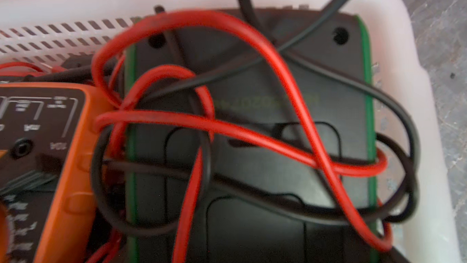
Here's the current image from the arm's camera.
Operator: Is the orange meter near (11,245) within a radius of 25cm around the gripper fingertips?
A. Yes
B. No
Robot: A. Yes
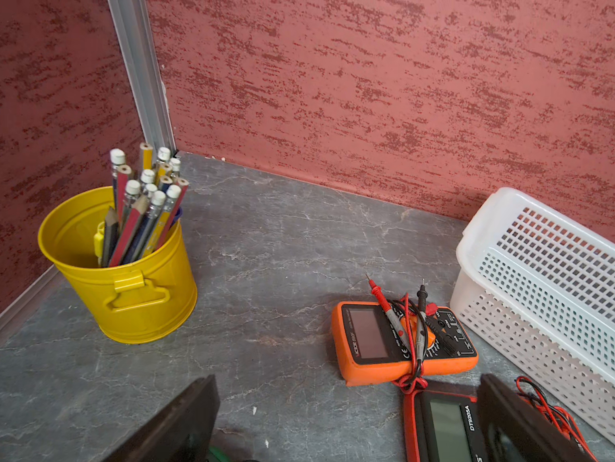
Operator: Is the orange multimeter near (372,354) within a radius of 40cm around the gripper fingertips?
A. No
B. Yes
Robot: B. Yes
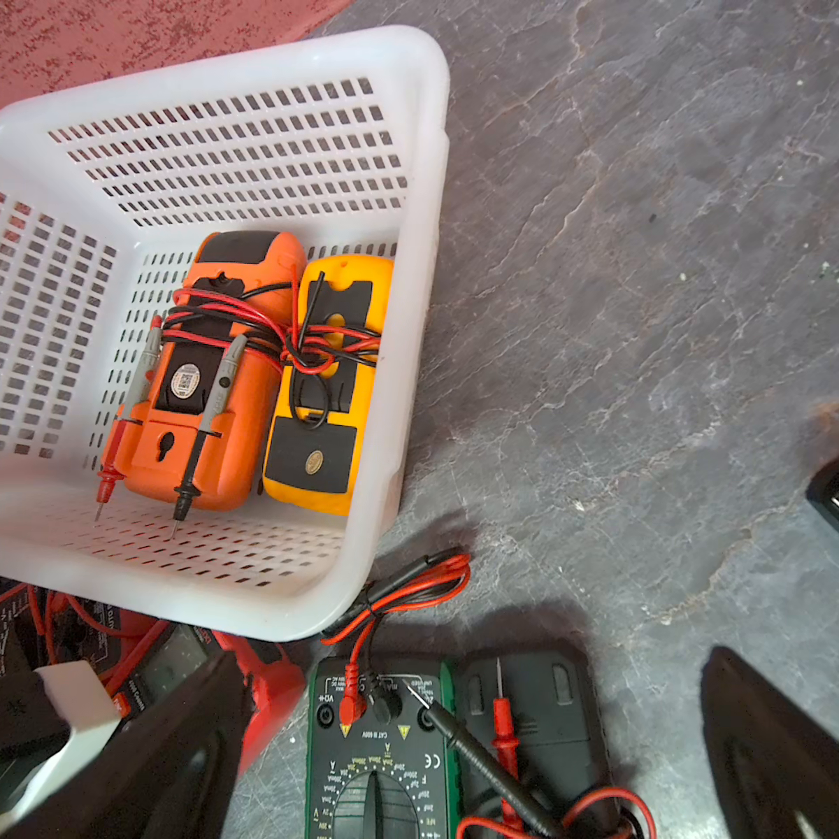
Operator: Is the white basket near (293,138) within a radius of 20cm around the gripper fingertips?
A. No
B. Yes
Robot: A. No
